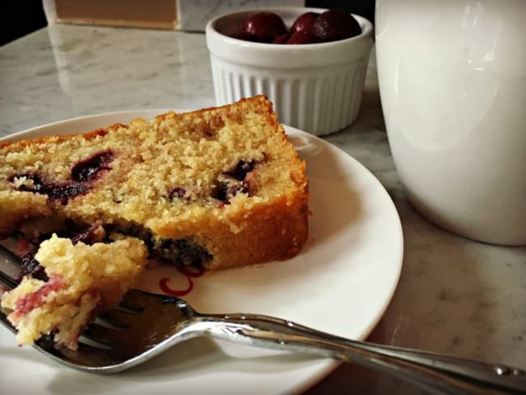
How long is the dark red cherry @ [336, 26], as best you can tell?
1.0 inches.
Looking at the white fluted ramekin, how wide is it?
3.3 inches.
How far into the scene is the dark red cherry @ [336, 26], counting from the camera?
15.4 inches.
